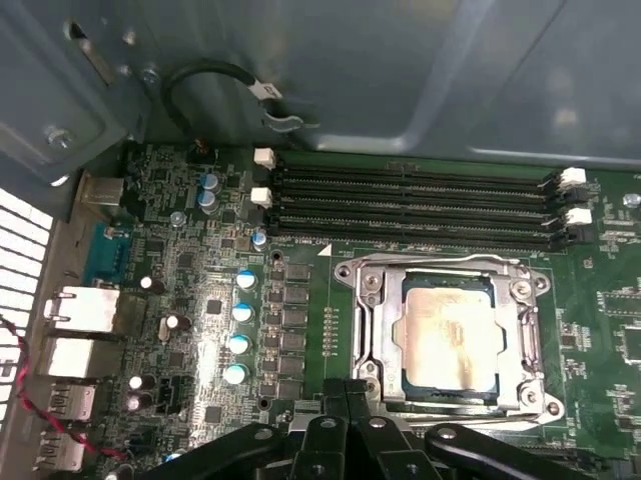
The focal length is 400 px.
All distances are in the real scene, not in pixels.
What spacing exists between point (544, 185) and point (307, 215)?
119 mm

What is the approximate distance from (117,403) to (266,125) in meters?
0.140

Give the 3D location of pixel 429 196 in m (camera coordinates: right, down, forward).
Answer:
(0.055, -0.024, 0.197)

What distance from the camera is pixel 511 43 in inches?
5.25

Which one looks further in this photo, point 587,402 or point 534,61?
point 587,402

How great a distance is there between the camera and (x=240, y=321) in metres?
0.174

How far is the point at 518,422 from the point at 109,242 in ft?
0.651

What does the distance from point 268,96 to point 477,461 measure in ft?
0.492

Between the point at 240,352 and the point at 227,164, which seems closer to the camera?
the point at 240,352

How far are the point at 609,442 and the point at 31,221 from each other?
0.250 m

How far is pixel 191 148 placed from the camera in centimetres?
20.4

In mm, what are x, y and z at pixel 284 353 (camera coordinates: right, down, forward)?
(-15, 48, 174)

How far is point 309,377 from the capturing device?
175mm

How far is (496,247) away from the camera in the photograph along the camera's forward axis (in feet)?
0.629

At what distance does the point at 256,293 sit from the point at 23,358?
90 millimetres

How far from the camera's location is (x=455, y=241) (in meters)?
0.191

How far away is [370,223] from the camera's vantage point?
7.65 inches

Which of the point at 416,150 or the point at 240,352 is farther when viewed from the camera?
the point at 416,150

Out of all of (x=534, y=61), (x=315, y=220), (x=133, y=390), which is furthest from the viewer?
(x=315, y=220)

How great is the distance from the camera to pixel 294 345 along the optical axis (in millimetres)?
172

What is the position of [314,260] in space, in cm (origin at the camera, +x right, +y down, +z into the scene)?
(-0.1, 0.8, 18.9)

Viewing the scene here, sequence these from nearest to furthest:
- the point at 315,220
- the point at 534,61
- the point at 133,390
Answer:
the point at 534,61 → the point at 133,390 → the point at 315,220

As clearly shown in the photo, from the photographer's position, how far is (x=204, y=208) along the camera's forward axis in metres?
0.191
